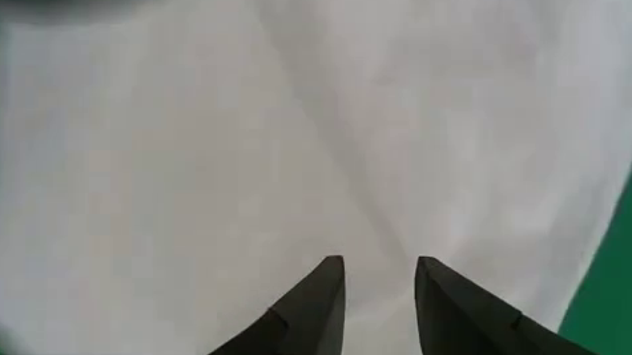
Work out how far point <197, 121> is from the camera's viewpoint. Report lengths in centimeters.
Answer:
20.2 cm
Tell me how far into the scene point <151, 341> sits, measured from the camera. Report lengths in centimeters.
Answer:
20.3 cm
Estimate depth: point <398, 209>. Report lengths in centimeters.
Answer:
19.3 cm
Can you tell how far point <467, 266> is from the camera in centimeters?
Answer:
19.0 cm
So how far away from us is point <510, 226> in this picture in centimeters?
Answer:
18.9 cm
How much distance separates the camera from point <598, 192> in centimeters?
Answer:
18.6 cm
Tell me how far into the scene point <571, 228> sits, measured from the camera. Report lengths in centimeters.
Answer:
18.6 cm
